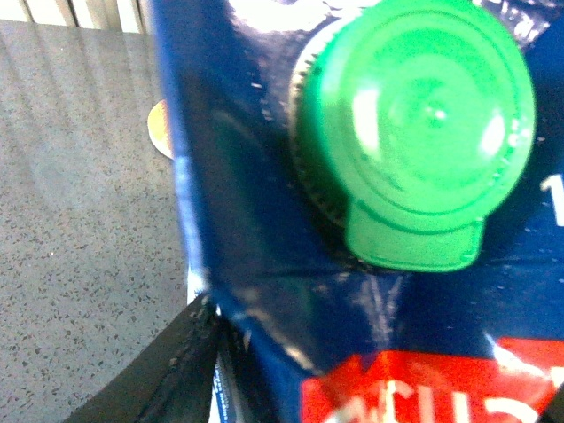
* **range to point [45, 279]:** 229 millimetres
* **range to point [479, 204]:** 81 millimetres
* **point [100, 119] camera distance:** 361 millimetres
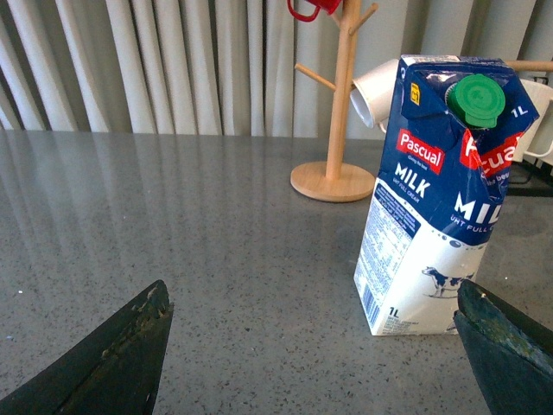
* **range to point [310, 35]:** 613 millimetres
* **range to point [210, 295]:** 313 millimetres
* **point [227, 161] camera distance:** 608 millimetres
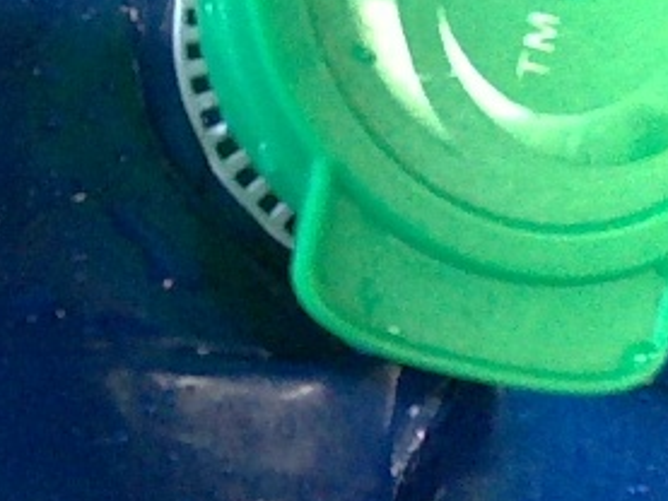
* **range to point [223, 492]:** 62 millimetres
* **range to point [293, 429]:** 63 millimetres
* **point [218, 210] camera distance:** 66 millimetres
